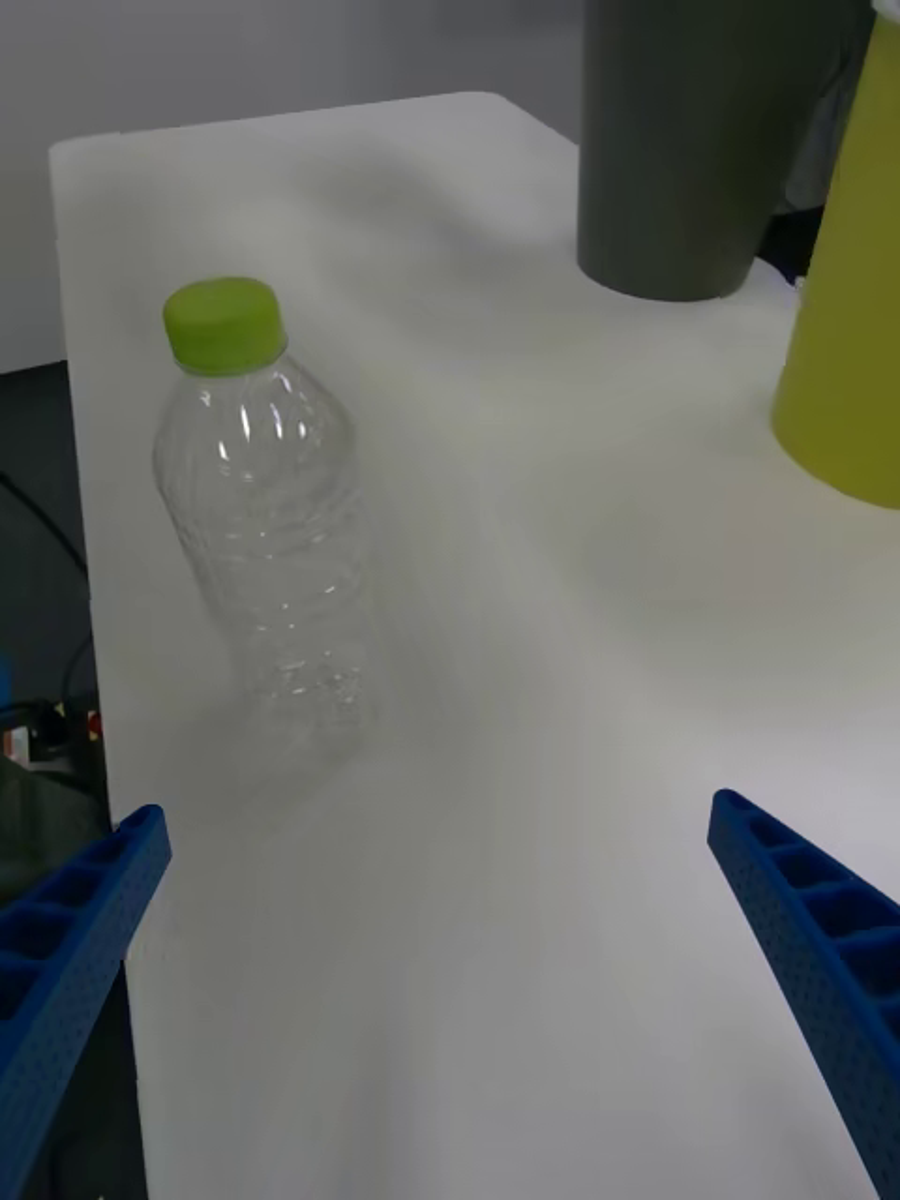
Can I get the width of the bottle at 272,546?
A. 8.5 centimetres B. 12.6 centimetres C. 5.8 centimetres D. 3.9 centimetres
C
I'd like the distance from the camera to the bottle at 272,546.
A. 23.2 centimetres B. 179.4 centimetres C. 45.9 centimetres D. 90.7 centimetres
A
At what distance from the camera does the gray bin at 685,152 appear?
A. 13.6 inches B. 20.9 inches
B
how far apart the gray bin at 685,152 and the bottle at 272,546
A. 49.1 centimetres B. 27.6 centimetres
A
